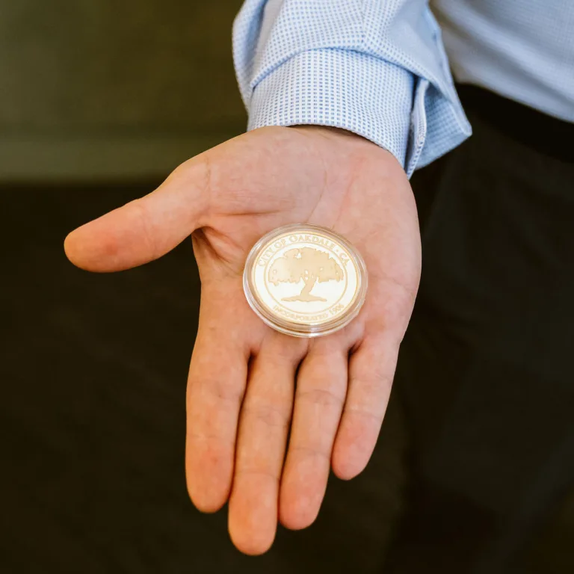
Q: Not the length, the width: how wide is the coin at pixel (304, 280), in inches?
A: 2.0 inches
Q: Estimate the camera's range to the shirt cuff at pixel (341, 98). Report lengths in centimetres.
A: 38.5 centimetres
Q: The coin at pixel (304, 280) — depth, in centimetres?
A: 37.9 centimetres
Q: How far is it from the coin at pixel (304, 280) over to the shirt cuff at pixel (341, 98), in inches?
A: 3.2 inches
